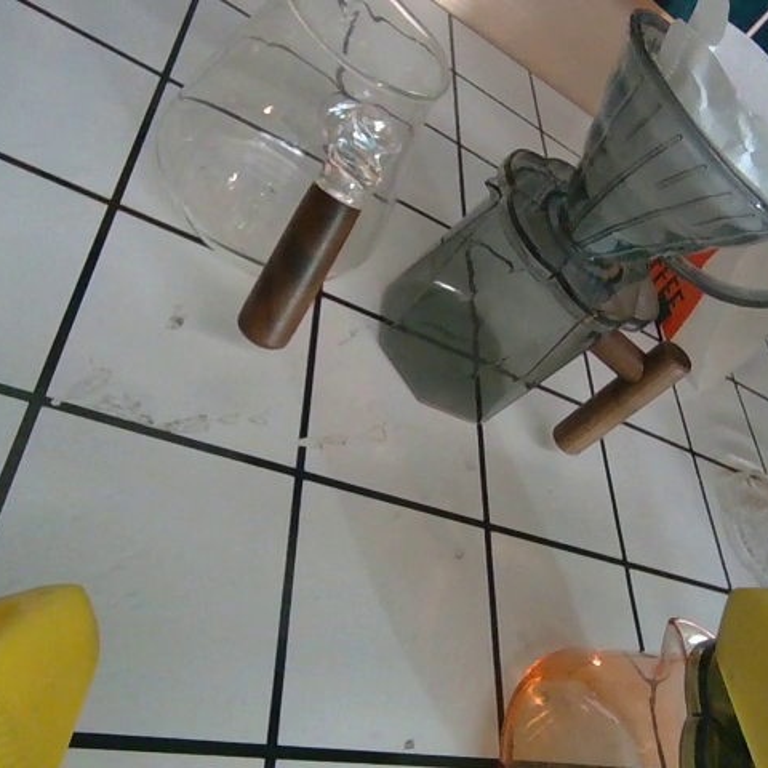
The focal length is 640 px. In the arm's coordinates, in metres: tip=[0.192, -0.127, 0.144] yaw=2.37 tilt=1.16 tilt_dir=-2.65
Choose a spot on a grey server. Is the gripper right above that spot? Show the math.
Grey server: at (490, 320)
Spot straight below the gripper: (140, 719)
Offset right in the image ≈ 0.098 m
Offset up in the image ≈ 0.158 m
Image right, in the arm's axes = (cos(yaw), sin(yaw)) = (cos(2.37), sin(2.37)) = (-0.717, 0.697)
Image up, in the arm's axes = (-sin(yaw), cos(yaw)) = (-0.697, -0.717)
Move = offset right × image right + offset up × image up = 0.098 × (-0.717, 0.697) + 0.158 × (-0.697, -0.717) = (-0.180, -0.045) m
Goal = tip + move = (0.192, -0.127) + (-0.180, -0.045) = (0.012, -0.172) m
Length of the move = √((-0.180)² + (-0.045)²) = 0.186 m
Lined up (within 0.02 m)? 0.186 ≥ 0.02, so no
